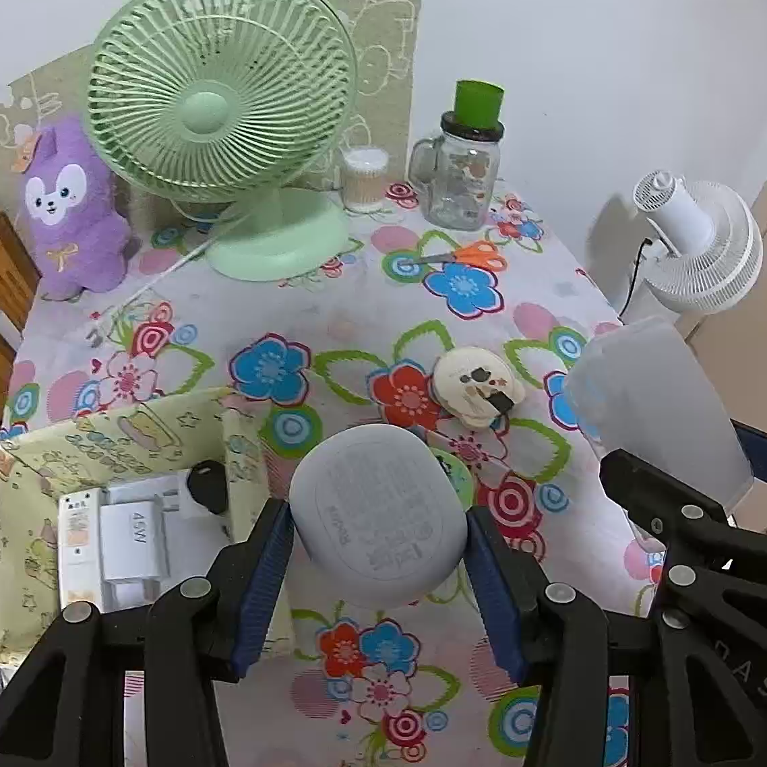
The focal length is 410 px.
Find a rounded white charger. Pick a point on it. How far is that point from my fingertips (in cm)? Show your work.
Where the fingertips would meet: pixel (373, 511), depth: about 13.1 cm
Rounded white charger: pixel (375, 509), depth: about 10.5 cm
Forward = object depth - fingertip depth = 10.5 - 13.1 = -2.6 cm
Right of the fingertips: about 0.1 cm
Down from the fingertips: about -0.7 cm
Total distance = sqrt(forward^2 + right^2 + down^2) = sqrt((-2.6)^2 + 0.1^2 + (-0.7)^2) = 2.7 cm
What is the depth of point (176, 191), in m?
0.288
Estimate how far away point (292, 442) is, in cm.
32.3
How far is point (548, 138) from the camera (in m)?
0.528
